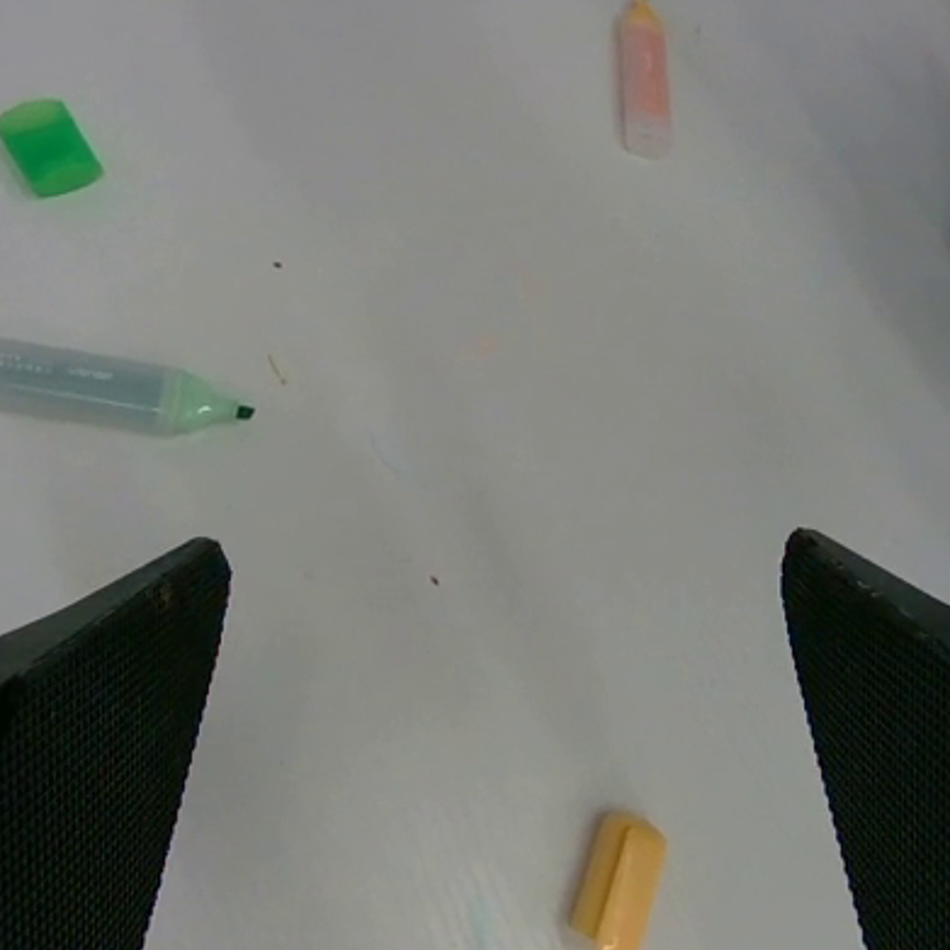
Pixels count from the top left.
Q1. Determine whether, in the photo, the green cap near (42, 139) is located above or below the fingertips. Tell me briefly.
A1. In the photo, the green cap near (42, 139) is above the fingertips.

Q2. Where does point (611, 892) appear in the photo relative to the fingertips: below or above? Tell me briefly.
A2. In the photo, point (611, 892) is below the fingertips.

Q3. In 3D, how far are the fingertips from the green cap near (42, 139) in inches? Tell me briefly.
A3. Around 11.4 inches, I'd say.

